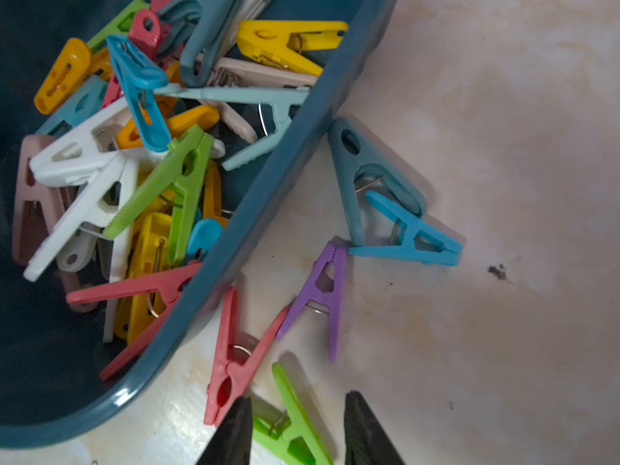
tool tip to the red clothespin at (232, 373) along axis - 1.1 inches
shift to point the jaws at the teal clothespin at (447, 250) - 2.6 inches right, 1.2 inches up
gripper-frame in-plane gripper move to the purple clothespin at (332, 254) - 0.5 inches right, 1.1 inches up
